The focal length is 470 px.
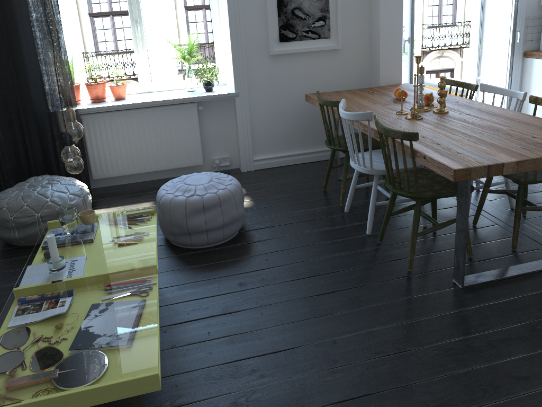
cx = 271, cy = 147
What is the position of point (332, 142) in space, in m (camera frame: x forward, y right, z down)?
(3.53, 0.47, -0.04)

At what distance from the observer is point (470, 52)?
5.42 m

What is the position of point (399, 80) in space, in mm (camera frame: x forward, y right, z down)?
(4390, 1209, -636)

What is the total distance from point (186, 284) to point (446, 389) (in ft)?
4.76

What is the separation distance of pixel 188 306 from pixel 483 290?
155 centimetres

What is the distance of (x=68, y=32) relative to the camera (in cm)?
423

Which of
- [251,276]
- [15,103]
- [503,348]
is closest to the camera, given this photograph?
[503,348]

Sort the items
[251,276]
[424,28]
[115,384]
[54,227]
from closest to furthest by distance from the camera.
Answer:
1. [115,384]
2. [251,276]
3. [54,227]
4. [424,28]

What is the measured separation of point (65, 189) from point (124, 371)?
756cm

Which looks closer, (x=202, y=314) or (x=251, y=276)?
(x=202, y=314)

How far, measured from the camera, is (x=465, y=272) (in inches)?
102

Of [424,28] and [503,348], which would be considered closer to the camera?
[503,348]

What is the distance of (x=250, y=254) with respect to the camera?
2.95 metres

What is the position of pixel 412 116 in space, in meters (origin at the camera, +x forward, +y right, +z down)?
(3.10, 0.94, -0.21)

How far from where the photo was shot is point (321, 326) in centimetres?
224

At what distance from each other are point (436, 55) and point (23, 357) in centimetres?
1300

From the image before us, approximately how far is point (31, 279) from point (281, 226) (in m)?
9.14

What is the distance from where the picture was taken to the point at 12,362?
9.60 m

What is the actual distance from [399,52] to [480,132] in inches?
70.8

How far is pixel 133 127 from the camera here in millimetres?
4131

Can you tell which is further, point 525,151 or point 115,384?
point 525,151

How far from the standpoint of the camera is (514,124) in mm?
2801

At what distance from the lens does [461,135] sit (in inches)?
105
